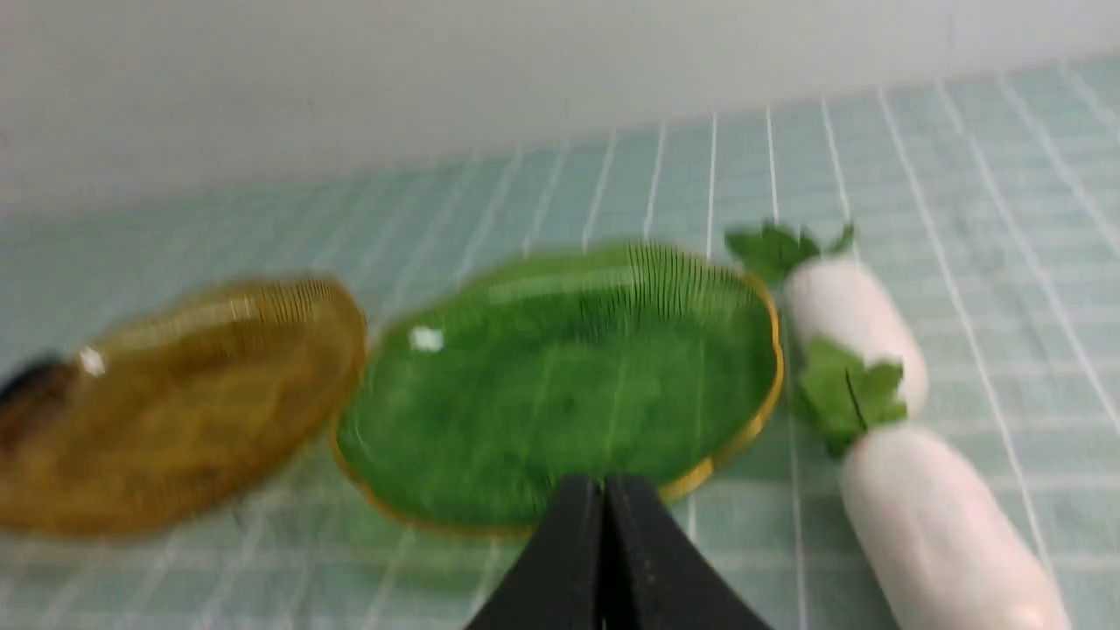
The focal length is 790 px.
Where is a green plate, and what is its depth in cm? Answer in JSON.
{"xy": [592, 364], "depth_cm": 45.2}
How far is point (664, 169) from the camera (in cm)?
61.3
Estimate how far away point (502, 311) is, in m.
0.49
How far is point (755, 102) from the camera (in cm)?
66.6
